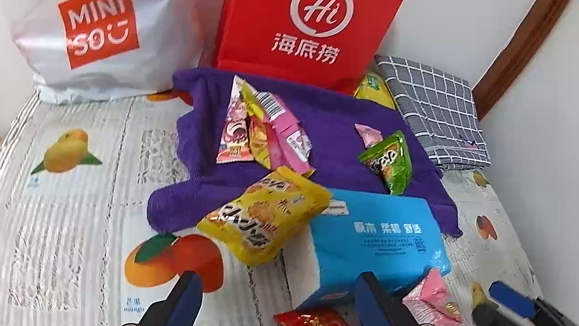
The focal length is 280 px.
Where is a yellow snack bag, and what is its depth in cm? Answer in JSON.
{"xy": [259, 222], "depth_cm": 18.3}
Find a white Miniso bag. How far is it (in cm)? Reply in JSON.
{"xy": [97, 3], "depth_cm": 18.0}
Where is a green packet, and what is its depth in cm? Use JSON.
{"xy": [388, 159], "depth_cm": 31.6}
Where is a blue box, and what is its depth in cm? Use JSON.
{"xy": [391, 236], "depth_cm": 21.6}
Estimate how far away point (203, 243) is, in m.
0.23
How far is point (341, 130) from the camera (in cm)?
38.4
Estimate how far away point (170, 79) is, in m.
0.31
